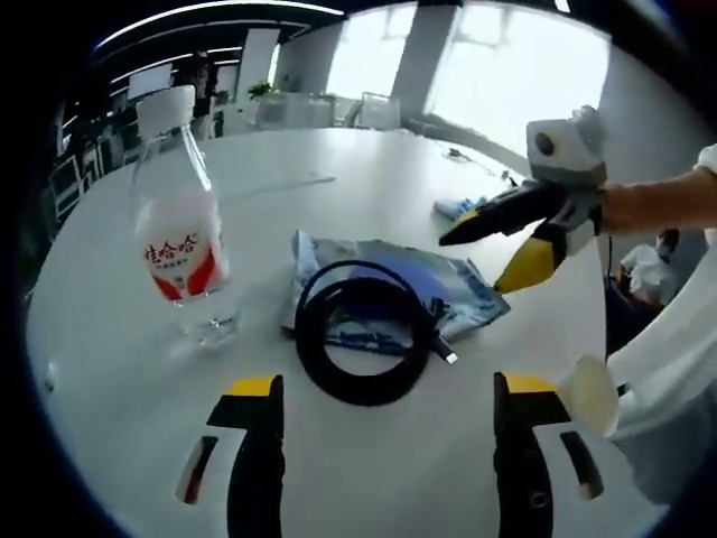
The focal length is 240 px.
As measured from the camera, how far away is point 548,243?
12.2 cm

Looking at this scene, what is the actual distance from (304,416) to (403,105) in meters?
3.141

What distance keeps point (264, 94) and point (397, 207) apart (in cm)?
211.5

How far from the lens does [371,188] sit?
42.8cm

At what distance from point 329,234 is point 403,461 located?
25.5cm

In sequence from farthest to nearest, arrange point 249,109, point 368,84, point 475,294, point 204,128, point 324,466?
point 368,84 > point 249,109 > point 204,128 > point 475,294 > point 324,466

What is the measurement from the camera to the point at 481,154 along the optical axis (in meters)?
1.518

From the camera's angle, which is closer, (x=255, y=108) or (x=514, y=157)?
(x=514, y=157)

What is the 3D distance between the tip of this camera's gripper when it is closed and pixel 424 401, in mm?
68

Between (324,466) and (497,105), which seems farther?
(497,105)

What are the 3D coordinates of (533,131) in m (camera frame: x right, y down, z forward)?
(0.139, -0.133, 0.155)

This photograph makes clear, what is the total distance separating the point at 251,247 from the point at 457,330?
236mm

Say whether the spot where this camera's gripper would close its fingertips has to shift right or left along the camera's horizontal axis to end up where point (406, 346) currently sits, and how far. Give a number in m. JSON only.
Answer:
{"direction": "right", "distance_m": 0.022}

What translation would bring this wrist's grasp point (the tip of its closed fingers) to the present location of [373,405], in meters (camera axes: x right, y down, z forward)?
(-0.004, 0.041, 0.028)

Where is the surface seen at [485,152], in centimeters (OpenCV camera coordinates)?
(101.5, -121.3, 195.0)

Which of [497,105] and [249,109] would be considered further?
[249,109]

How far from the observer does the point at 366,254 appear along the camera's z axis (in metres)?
0.254

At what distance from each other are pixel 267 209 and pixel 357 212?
0.449 feet

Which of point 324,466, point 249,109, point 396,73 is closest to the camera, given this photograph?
point 324,466

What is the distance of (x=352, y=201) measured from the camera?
1.224ft

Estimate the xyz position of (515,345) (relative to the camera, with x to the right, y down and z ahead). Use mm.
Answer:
(146, 75, 223)

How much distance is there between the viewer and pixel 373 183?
1.497ft

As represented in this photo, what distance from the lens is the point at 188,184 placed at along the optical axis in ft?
0.261

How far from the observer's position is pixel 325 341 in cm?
17.9

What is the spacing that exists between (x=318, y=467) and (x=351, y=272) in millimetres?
173

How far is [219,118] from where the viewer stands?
69.41 inches

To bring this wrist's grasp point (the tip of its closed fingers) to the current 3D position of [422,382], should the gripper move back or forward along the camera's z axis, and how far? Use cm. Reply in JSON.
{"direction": "forward", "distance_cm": 5.0}
